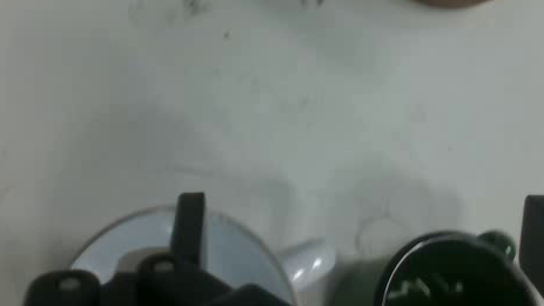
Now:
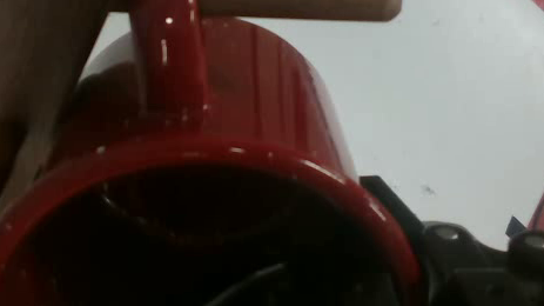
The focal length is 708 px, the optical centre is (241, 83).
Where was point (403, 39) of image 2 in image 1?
out of view
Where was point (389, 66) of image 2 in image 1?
out of view
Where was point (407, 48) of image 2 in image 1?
out of view
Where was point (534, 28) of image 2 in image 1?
out of view
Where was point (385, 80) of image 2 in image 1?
out of view
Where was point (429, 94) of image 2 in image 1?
out of view
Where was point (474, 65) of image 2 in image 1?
out of view
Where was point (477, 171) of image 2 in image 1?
out of view
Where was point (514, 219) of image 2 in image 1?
out of view
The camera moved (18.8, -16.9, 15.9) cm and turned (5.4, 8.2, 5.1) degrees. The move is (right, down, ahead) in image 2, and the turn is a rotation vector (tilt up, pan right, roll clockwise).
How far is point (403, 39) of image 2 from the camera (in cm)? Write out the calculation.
Same point in image 1: out of view, so can't triangulate
Estimated depth ≈ 56.5 cm
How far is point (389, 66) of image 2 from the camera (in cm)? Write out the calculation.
Same point in image 1: out of view, so can't triangulate
Estimated depth ≈ 54.8 cm
